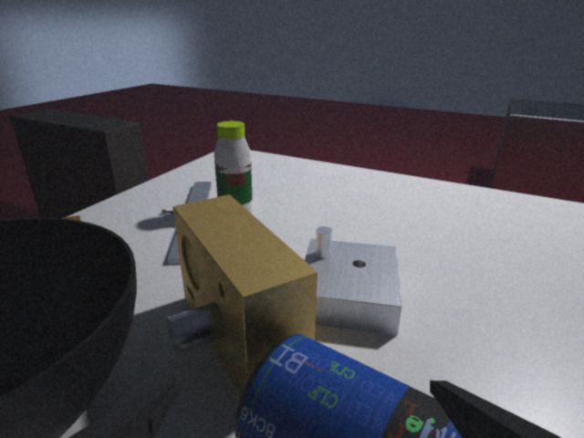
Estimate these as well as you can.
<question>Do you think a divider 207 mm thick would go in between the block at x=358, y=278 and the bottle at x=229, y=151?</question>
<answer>No</answer>
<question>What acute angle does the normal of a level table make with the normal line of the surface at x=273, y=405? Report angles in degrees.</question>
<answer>45°</answer>
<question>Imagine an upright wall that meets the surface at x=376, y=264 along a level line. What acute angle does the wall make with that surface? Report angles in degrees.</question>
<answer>90°</answer>
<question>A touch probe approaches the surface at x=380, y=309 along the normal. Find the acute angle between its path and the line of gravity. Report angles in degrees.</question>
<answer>89°</answer>
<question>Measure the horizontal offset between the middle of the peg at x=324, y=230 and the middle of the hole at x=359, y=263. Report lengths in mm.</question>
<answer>33 mm</answer>
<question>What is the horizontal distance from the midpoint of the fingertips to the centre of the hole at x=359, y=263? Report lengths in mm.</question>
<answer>194 mm</answer>
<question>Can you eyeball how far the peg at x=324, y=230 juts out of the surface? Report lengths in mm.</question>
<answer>24 mm</answer>
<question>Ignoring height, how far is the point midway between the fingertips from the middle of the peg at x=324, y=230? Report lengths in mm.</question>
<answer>203 mm</answer>
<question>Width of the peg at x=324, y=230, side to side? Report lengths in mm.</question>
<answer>14 mm</answer>
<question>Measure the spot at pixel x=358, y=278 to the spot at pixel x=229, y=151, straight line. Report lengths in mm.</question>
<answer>213 mm</answer>
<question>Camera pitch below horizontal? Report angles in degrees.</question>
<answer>26°</answer>
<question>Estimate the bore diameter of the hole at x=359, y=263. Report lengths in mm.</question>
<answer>12 mm</answer>
